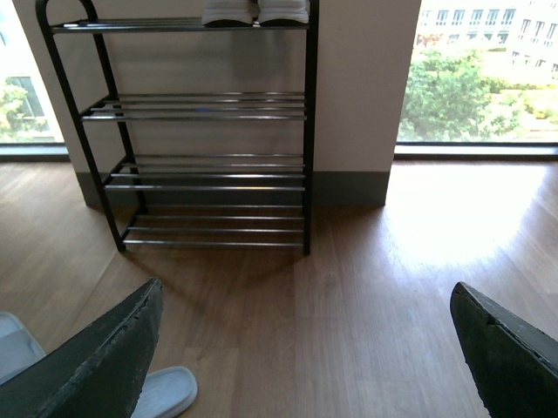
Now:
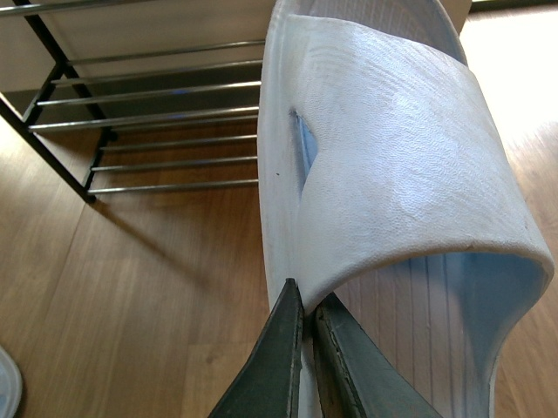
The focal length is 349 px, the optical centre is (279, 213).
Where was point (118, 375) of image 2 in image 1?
out of view
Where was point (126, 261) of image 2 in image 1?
hidden
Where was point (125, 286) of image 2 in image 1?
hidden
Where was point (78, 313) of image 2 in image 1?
hidden
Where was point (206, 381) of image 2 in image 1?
out of view
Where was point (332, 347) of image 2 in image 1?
on the gripper
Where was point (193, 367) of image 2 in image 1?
out of view
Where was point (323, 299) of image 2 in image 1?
on the gripper
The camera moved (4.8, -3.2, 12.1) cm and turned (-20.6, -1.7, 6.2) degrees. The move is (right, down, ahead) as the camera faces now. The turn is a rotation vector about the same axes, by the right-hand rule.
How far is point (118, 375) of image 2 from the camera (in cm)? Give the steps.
Same point in image 1: out of view, so can't triangulate
Estimated depth ≈ 48.9 cm
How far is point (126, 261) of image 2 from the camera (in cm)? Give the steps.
Same point in image 1: hidden, so can't triangulate
Estimated depth ≈ 59.3 cm
